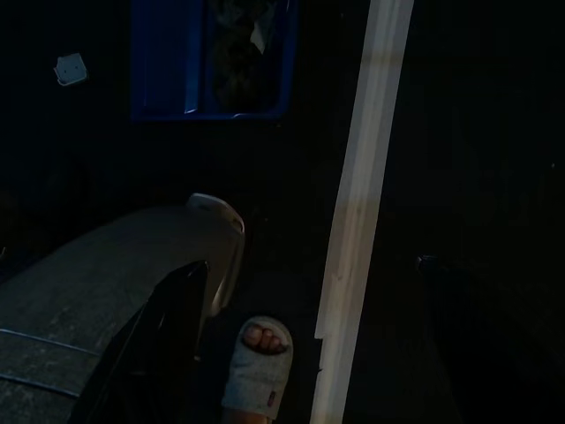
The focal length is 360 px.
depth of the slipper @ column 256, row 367 About 576 millimeters.
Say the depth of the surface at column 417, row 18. About 558 millimeters from the camera.
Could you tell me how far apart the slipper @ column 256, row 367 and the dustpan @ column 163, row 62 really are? Roughly 502 millimeters in a straight line.
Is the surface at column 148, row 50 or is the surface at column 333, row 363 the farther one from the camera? That would be the surface at column 333, row 363.
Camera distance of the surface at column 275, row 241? Approximately 577 millimeters.
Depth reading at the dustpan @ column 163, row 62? Its depth is about 535 millimeters.
